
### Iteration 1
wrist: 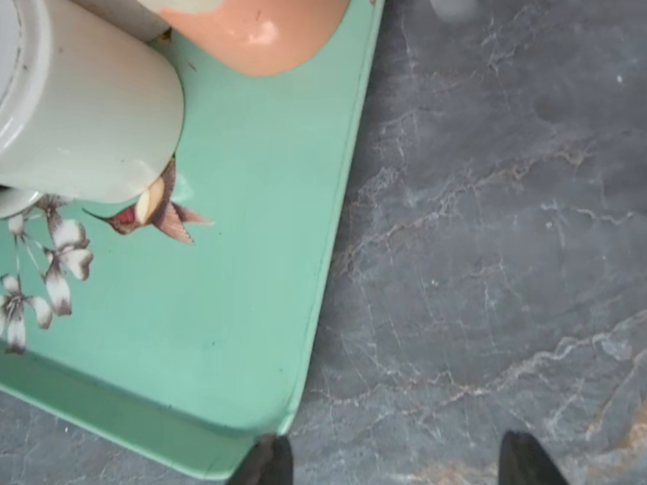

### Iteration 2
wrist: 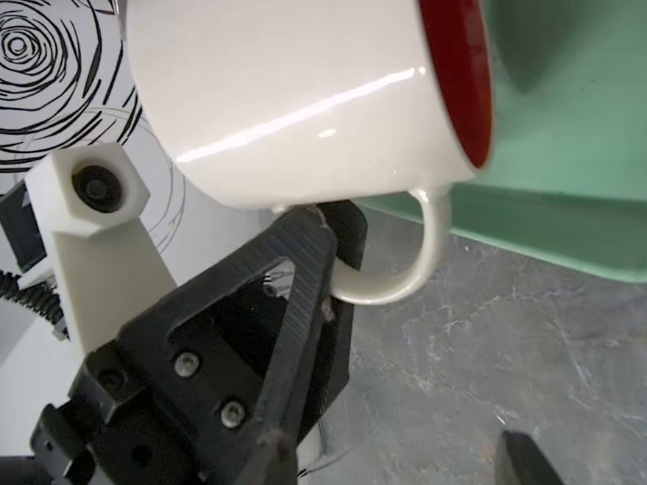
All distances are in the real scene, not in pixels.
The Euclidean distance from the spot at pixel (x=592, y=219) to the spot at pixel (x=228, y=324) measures 129 millimetres.
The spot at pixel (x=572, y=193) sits 142 millimetres from the camera.

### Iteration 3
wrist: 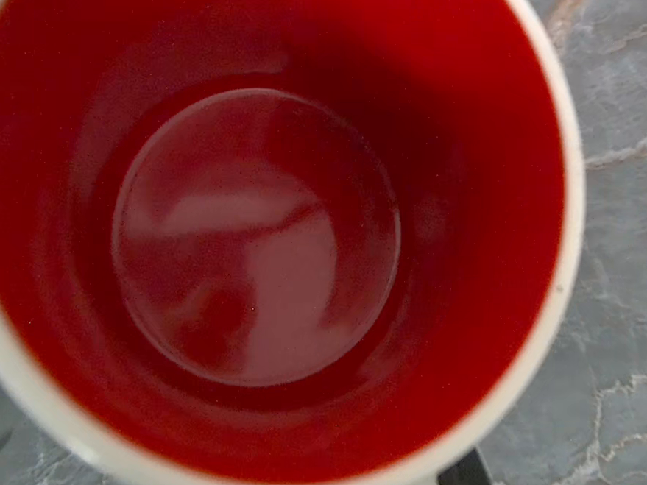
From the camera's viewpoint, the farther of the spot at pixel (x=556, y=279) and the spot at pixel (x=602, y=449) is the spot at pixel (x=602, y=449).
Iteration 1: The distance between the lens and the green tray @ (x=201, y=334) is 256 millimetres.

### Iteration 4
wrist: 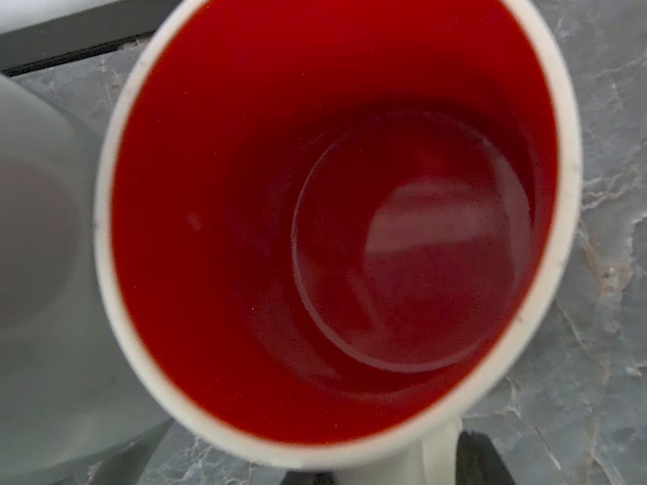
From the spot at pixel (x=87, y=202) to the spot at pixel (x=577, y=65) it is 138 millimetres.
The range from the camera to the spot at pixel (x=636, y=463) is 124 millimetres.
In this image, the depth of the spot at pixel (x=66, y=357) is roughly 94 millimetres.

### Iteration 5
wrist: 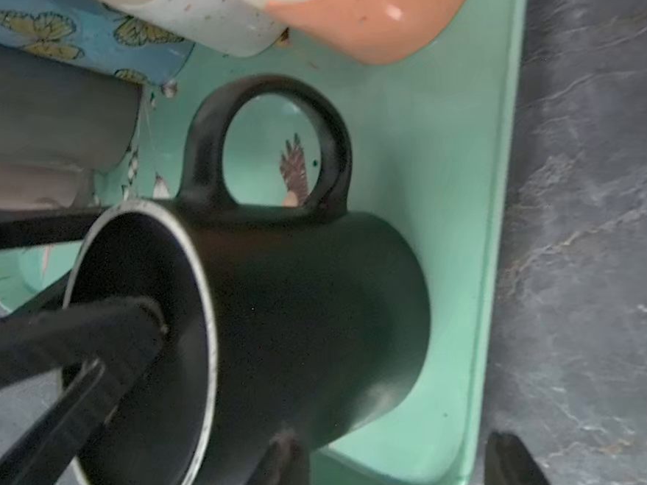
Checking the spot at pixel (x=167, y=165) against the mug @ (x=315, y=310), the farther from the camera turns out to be the spot at pixel (x=167, y=165).
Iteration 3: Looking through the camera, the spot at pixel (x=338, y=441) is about 73 millimetres away.
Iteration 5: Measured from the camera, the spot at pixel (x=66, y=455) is 137 millimetres away.
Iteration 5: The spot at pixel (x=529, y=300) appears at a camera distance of 167 millimetres.
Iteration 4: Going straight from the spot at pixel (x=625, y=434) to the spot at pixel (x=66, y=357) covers 130 millimetres.
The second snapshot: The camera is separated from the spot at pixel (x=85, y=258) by 202 millimetres.
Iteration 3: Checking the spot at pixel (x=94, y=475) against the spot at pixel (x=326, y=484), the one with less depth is the spot at pixel (x=326, y=484).
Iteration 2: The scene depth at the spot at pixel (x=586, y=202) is 137 millimetres.
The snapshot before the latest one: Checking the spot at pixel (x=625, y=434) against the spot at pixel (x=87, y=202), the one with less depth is the spot at pixel (x=87, y=202).
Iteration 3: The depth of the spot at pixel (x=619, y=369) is 132 millimetres.
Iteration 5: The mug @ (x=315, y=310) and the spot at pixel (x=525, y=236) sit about 79 millimetres from each other.
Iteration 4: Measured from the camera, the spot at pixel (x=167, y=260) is 102 millimetres away.
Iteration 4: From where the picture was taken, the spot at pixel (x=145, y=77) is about 96 millimetres away.
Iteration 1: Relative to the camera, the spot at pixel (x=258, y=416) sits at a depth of 238 millimetres.
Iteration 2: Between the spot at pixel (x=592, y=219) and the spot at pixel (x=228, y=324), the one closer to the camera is the spot at pixel (x=592, y=219).
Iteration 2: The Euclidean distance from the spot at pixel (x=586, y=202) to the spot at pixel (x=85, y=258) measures 178 millimetres.
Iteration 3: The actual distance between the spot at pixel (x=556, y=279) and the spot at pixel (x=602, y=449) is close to 98 millimetres.
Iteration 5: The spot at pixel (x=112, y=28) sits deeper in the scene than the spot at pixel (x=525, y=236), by 104 millimetres.
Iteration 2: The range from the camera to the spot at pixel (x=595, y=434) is 164 millimetres.
